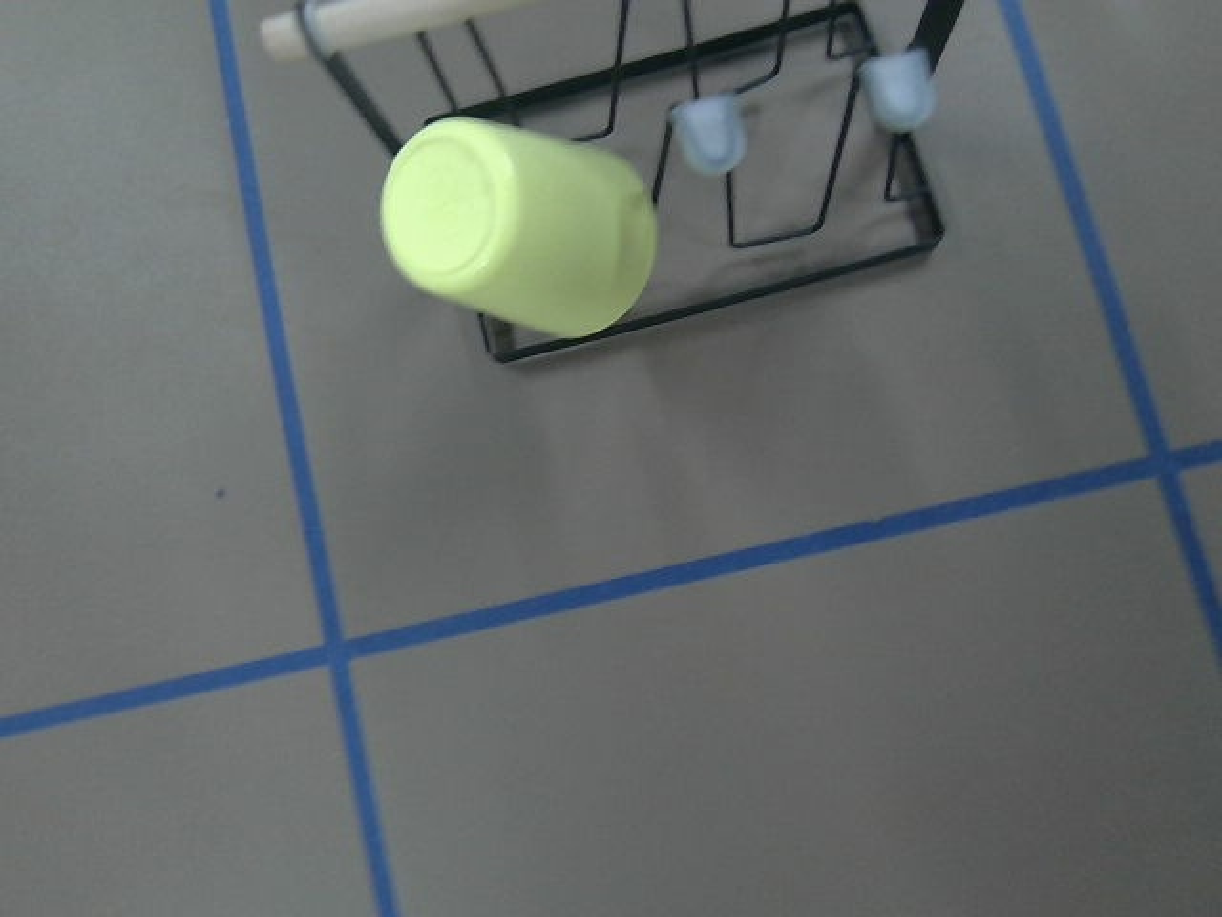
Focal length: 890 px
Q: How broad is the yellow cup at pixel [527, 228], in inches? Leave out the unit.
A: 2.5
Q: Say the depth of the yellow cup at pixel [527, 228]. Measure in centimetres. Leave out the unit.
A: 28.5
